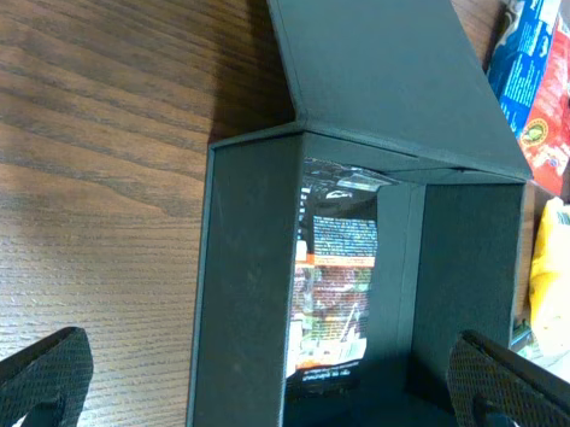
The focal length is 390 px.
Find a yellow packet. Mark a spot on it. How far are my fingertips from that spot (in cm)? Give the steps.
Where the fingertips would meet: at (263, 348), depth ≈ 9.5 cm
Yellow packet: at (559, 276), depth ≈ 41.6 cm
Ahead = object depth - fingertip depth = 41.6 - 9.5 = 32.1 cm
Right of the fingertips ≈ 31.5 cm
Down from the fingertips ≈ 3.8 cm
Total distance = √(ahead² + right² + down²) = √(32.1² + 31.5² + 3.8²) = 45.1 cm
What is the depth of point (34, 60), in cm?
17.2
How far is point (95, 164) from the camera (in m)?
0.188
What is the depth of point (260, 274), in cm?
17.3
